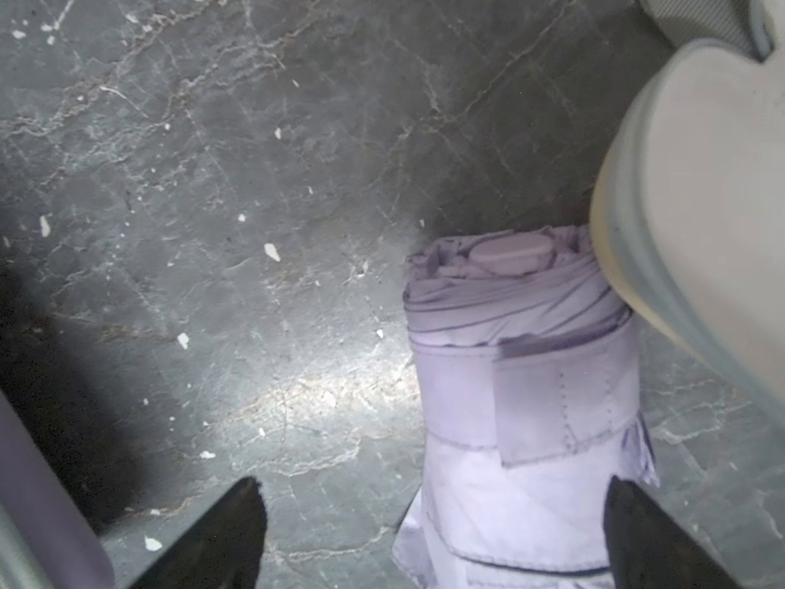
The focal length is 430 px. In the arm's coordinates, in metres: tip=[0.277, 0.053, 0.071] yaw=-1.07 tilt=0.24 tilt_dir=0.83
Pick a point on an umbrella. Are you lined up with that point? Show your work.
Umbrella: pixel (521, 385)
Going straight down, the gripper lands at: (452, 413)
Offset right in the picture ≈ 0.019 m
Offset up in the picture ≈ 0.011 m
Picture right, in the arm's axes = (cos(yaw), sin(yaw)) = (cos(-1.07), sin(-1.07)) = (0.480, -0.877)
Picture up, in the arm's axes = (-sin(yaw), cos(yaw)) = (0.877, 0.480)
Move = offset right × picture right + offset up × picture up = 0.019 × (0.480, -0.877) + 0.011 × (0.877, 0.480) = (0.019, -0.011) m
Goal = tip + move = (0.277, 0.053) + (0.019, -0.011) = (0.296, 0.042) m
Distance to move = √(0.019² + (-0.011)²) = 0.022 m
Lined up (within 0.02 m)? 0.022 ≥ 0.02, so no
